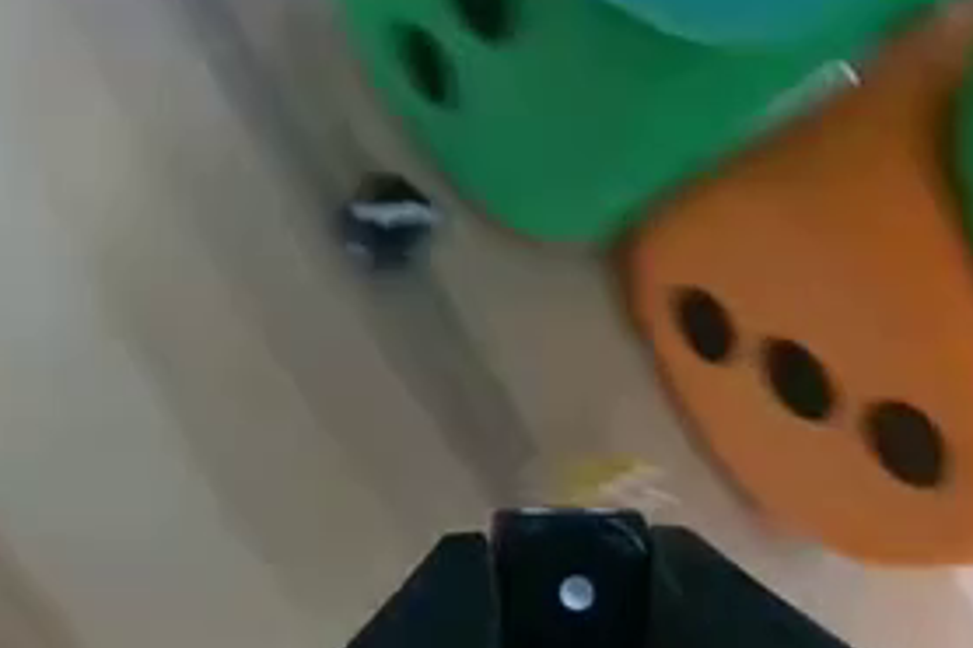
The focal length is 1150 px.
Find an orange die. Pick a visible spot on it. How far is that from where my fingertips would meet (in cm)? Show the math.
Where the fingertips would meet: at (587, 603), depth: about 10.9 cm
Orange die: at (873, 408), depth: about 18.4 cm
Forward = object depth - fingertip depth = 18.4 - 10.9 = 7.5 cm
Right of the fingertips: about 5.3 cm
Down from the fingertips: about -1.9 cm
Straight-line distance = sqrt(forward^2 + right^2 + down^2) = sqrt(7.5^2 + 5.3^2 + (-1.9)^2) = 9.4 cm
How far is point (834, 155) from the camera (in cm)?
17.0
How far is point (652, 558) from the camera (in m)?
0.10
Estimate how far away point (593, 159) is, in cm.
18.5
